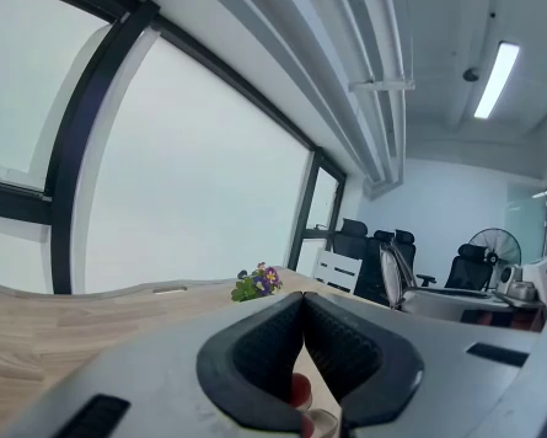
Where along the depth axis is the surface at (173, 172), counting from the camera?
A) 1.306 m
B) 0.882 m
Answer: B
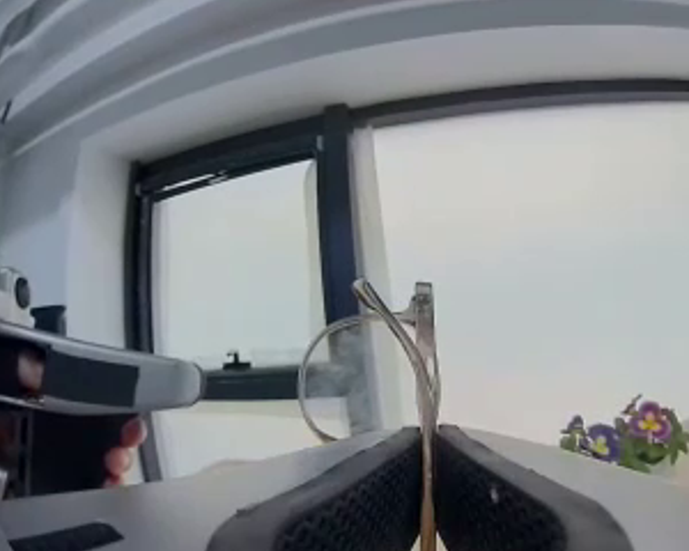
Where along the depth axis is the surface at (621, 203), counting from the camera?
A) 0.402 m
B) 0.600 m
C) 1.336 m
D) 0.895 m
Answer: D
